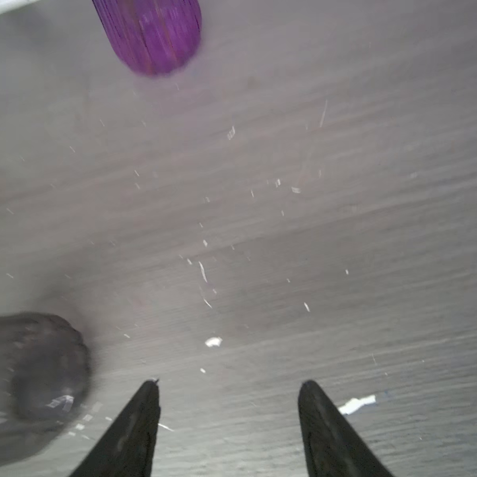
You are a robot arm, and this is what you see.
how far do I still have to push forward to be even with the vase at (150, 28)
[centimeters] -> 26.2
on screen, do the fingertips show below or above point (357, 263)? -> below
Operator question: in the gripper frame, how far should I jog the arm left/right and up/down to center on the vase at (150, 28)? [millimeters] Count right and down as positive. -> -76, -145
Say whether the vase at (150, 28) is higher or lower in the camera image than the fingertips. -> higher
